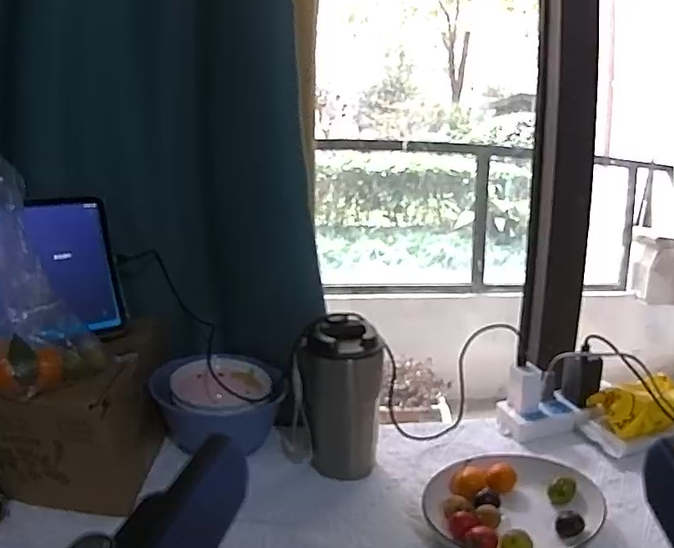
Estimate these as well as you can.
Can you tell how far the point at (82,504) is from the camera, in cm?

43.3

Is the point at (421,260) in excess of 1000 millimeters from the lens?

Yes

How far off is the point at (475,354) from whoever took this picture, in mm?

2034

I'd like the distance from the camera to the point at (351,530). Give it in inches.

17.3

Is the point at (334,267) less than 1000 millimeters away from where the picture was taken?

No

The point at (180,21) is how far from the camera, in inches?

20.8

